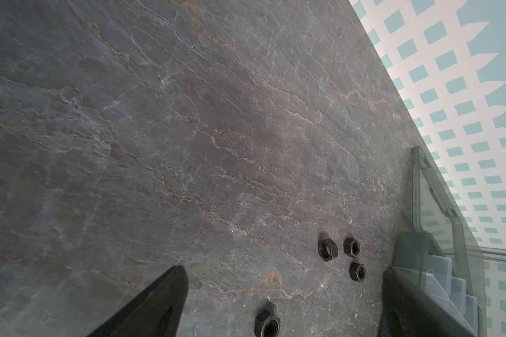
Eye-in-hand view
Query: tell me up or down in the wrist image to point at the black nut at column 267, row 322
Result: down
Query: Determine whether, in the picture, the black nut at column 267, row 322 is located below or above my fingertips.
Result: below
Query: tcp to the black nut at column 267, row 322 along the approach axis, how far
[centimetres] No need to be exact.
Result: 4
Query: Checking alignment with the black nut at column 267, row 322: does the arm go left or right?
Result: left
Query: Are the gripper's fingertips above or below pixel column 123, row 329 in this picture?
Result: above
